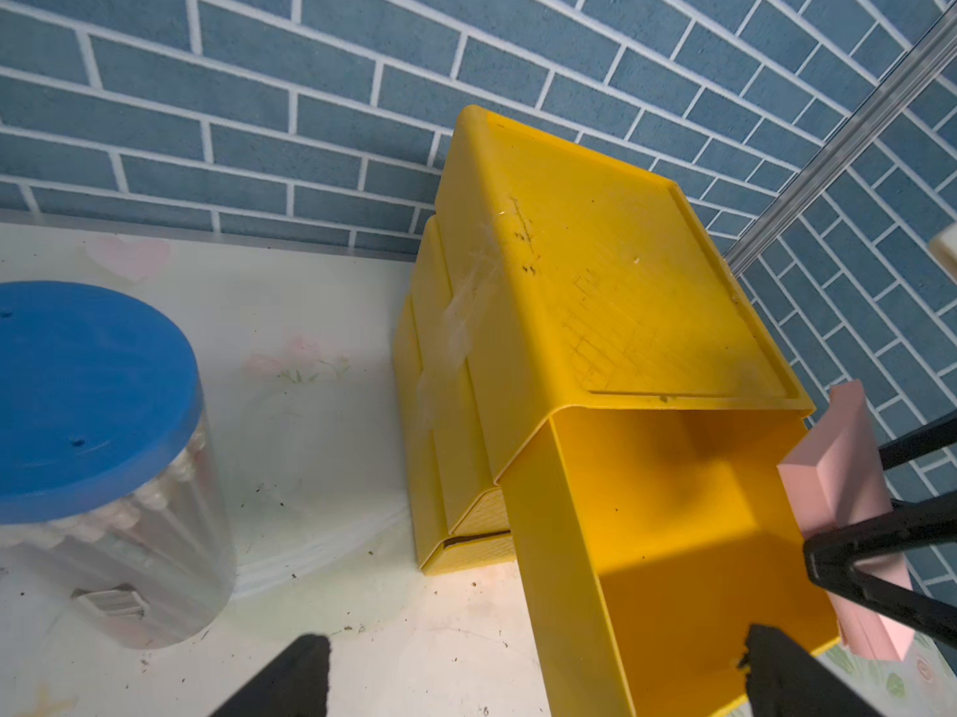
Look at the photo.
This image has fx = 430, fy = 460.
If the end effector travels 0.018 m straight along where it's pointed, does it stop short of the blue-lidded jar seen at (58, 405)?
Yes.
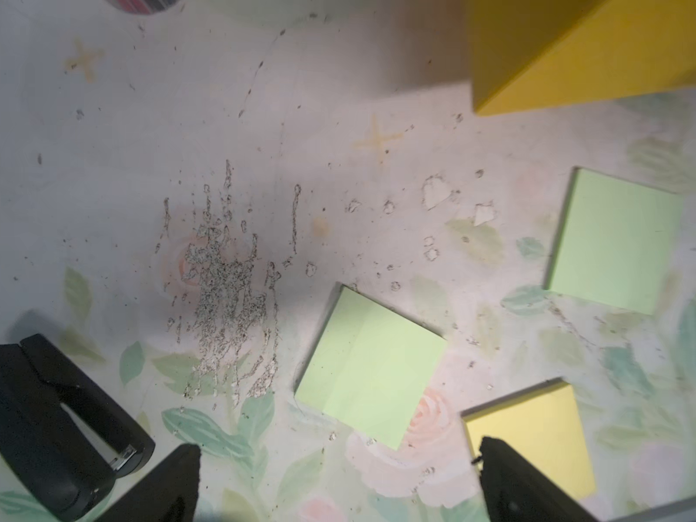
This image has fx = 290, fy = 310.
If the end effector travels 0.062 m straight along where it's pointed, does it stop short of the green note seen at (371, 366)?
Yes.
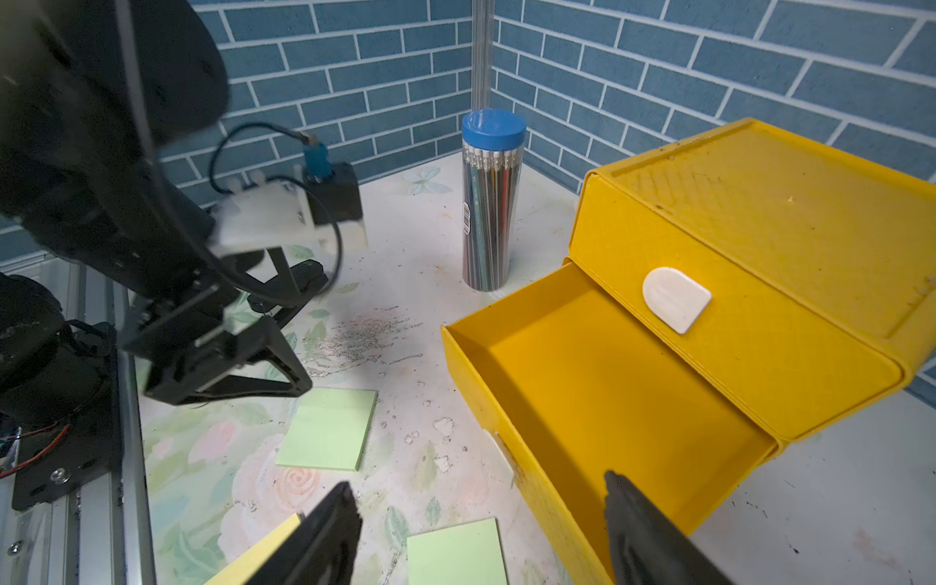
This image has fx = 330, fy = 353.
If the end effector travels 0.06 m straight along where it's pointed, does it stop short of the drawer seen at (734, 243)?
Yes.
